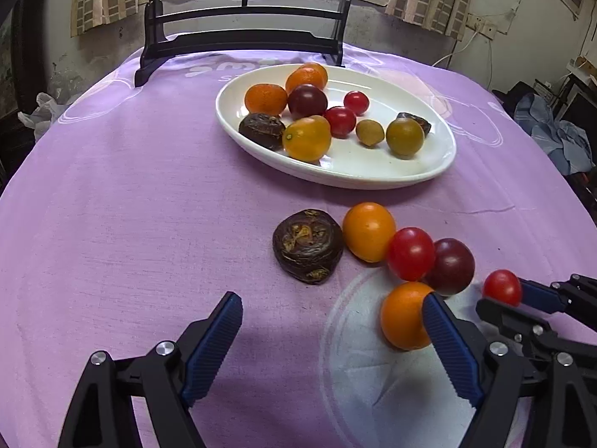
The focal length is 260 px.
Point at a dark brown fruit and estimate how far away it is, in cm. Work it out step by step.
Location: (308, 243)
Endpoints: (288, 273), (328, 215)
Size in pixels = sqrt((328 - 288)^2 + (273 - 215)^2) = 70 px
Physical size: about 4.4 cm
Depth = focal length * physical size / size in pixels = 260 * 4.4 / 70 = 16.3 cm
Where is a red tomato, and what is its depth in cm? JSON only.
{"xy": [411, 255], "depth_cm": 13.9}
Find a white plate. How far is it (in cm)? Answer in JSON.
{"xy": [350, 165], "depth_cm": 22.5}
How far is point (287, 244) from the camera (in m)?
0.149
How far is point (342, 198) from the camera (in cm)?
20.6
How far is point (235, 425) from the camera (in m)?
0.097
